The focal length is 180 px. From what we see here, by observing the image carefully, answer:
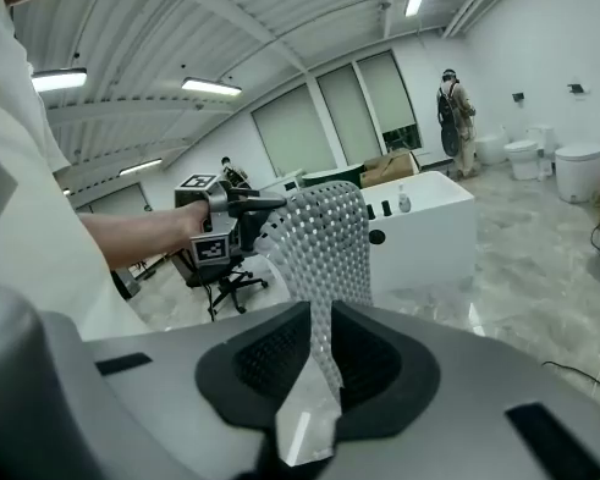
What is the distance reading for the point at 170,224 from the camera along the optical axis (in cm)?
24.6

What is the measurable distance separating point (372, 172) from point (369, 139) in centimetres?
139.1

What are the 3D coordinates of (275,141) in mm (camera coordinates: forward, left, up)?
(3989, 619, 2320)

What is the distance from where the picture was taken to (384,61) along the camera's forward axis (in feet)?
7.707

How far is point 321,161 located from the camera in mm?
3879

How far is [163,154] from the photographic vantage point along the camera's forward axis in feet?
14.603

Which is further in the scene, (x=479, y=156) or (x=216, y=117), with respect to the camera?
(x=216, y=117)

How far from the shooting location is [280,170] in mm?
4341

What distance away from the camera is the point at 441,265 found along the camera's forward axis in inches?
38.41

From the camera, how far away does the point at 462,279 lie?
0.965m

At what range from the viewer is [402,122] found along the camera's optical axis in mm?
2877

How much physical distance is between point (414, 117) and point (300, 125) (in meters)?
2.436

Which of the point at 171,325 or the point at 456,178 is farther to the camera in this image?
the point at 456,178

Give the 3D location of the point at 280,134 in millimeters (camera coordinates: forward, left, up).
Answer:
(3870, 497, 2417)

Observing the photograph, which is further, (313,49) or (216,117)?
(216,117)

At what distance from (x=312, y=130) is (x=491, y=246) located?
3784 mm

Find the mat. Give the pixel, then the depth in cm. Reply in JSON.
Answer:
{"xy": [323, 240], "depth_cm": 36.5}

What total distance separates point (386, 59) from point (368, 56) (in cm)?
36.9

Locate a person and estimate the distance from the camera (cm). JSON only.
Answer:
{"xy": [455, 111], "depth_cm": 158.8}
